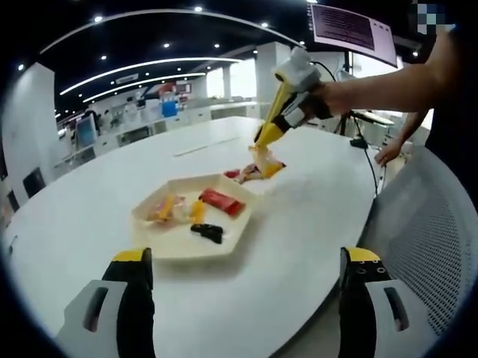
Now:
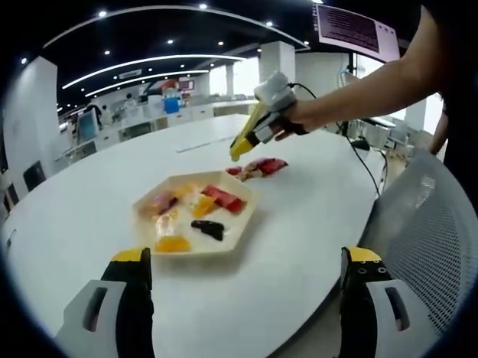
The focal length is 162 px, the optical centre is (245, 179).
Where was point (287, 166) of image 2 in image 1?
[285, 167]
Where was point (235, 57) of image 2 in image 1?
[232, 59]
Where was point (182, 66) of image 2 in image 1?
[179, 69]
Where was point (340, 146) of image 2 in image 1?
[339, 145]
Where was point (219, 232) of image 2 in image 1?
[218, 236]
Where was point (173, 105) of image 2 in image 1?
[170, 109]
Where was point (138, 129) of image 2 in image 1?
[137, 134]
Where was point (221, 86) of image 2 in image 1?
[218, 89]
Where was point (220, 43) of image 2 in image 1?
[216, 45]
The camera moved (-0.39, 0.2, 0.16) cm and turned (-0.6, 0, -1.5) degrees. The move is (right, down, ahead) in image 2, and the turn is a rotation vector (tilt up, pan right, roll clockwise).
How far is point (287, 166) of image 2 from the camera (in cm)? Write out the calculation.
In image 1: (285, 167)
Lens distortion: small
Without the rotation = (285, 167) rotated by (0.6, 0, 1.5) degrees = (285, 166)
Parallax in x = 285 - 287 = -2 px, too small to triangulate
Depth ~ 42.2 cm
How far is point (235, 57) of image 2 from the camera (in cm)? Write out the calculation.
In image 1: (232, 59)
Lens distortion: too large to triangulate
Depth ~ 449.7 cm
